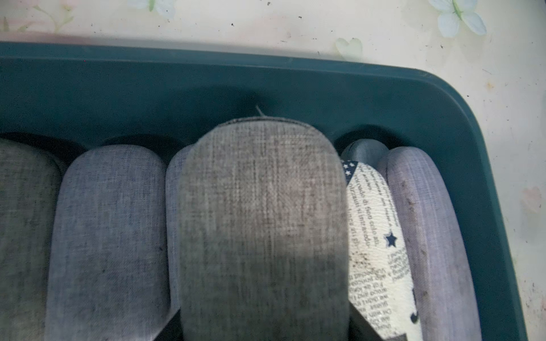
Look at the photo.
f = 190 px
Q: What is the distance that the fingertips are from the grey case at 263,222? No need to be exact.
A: 2 in
